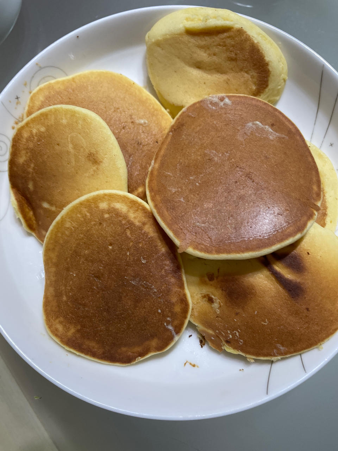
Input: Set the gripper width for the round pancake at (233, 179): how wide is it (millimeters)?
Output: 98 millimeters
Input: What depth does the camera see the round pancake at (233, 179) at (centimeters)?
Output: 23.9 centimeters
